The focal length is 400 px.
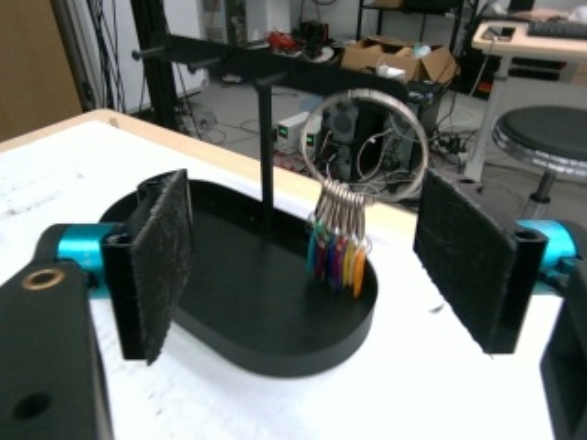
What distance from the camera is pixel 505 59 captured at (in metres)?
1.489

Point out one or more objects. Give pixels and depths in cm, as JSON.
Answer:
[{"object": "key tags", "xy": [334, 252], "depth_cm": 32.6}]

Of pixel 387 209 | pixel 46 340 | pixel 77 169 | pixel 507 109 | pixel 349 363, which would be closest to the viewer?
pixel 46 340

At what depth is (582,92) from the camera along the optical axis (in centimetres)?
149.7

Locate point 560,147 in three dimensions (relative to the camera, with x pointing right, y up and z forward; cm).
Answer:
(56.4, 15.4, 87.0)

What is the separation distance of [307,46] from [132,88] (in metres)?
1.479

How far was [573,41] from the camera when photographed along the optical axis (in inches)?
45.70

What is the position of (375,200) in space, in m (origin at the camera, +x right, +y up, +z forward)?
(0.062, 0.015, 0.308)

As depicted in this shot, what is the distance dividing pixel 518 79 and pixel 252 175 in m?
1.458

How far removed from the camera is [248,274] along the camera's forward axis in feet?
1.249

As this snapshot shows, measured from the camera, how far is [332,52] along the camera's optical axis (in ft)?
9.771

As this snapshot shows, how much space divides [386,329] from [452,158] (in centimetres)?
173.6

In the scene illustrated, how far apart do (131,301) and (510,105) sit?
184.3 centimetres

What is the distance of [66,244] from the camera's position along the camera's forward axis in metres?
0.081

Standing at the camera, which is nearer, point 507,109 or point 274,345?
point 274,345

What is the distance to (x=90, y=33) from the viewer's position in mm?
1832

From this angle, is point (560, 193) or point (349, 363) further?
point (560, 193)

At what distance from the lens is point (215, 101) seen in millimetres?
2521
